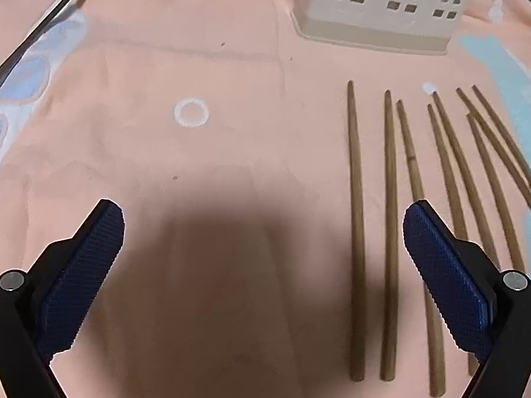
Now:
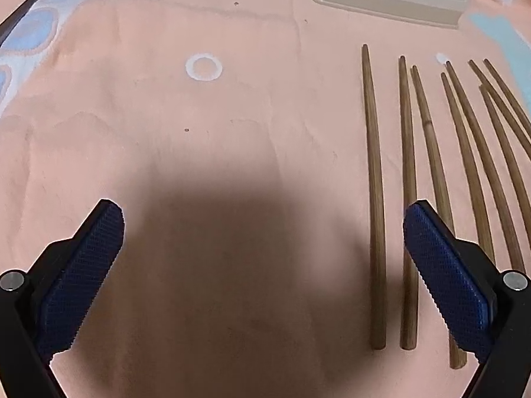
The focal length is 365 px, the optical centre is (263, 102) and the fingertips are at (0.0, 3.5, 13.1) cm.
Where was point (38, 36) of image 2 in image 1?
[31, 84]
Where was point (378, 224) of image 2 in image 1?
[359, 263]
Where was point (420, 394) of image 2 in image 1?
out of view
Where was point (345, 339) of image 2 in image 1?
[325, 372]
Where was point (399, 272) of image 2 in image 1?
[379, 308]
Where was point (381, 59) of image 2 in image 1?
[367, 95]
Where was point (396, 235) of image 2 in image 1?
[377, 273]
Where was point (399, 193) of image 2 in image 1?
[381, 231]
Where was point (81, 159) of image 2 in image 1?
[74, 206]
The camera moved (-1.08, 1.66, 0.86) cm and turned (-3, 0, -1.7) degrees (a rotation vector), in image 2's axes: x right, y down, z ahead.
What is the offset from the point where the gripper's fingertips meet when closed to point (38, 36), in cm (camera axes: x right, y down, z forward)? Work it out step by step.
In image 1: (31, 84)
Lens distortion: too large to triangulate
Depth by eye ≈ 22.4 cm
Right of the camera ≈ -16.3 cm
Down from the camera ≈ -4.8 cm
From the fingertips = (right, down, depth) - fingertips = (-16.3, -4.8, 22.4) - (0.0, 3.5, 13.1) = (-16.3, -8.3, 9.3) cm
Between the fingers? no
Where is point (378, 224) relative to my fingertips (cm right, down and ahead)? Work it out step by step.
In image 1: (359, 263)
Lens distortion: large, but it has little effect on this depth
Without the rotation = (359, 263) rotated by (3, 0, 1.7) degrees = (353, 243)
Shift in x = 353 - 378 = -25 px
Pixels from centre = 353 - 263 = 90 px
Depth = (focal length × move right - pixels from centre × move ahead) / shift = (365 × (-1.08) - 90 × 0.86) / (-25) = (-394.2 - 77.4) / (-25) = -471.6 / (-25) = 18.9 cm
Right of the camera ≈ 6.4 cm
Down from the camera ≈ 6.8 cm
From the fingertips = (right, down, depth) - fingertips = (6.4, 6.8, 18.9) - (0.0, 3.5, 13.1) = (6.4, 3.3, 5.8) cm
Between the fingers? no
